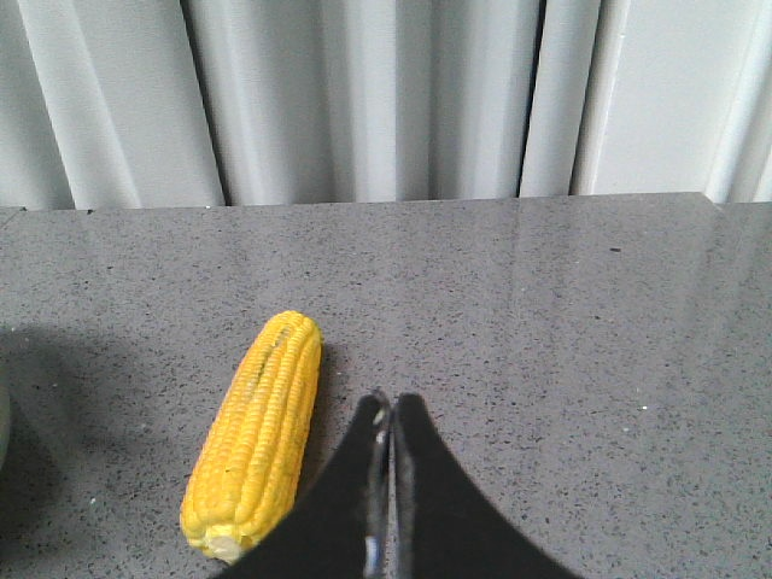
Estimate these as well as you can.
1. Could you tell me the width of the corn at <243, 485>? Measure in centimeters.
My estimate is 4.7cm.
